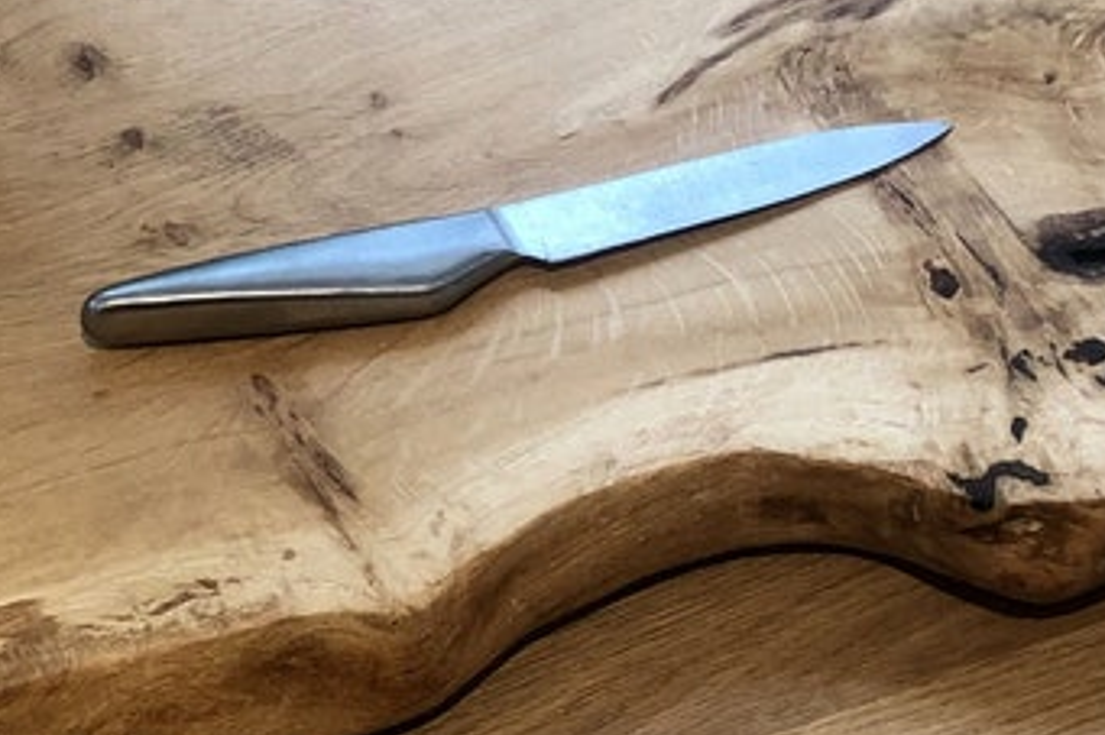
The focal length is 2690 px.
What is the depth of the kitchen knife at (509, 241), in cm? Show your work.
Opposite edges: (82, 334), (920, 153)
True size across the view ≈ 24.4 cm
Size in pixels = √((920 − 82)² + (334 − 153)²) = 857 px
Distance = focal length × true size ÷ size in pixels = 2690 × 24.4 ÷ 857 = 76.6 cm
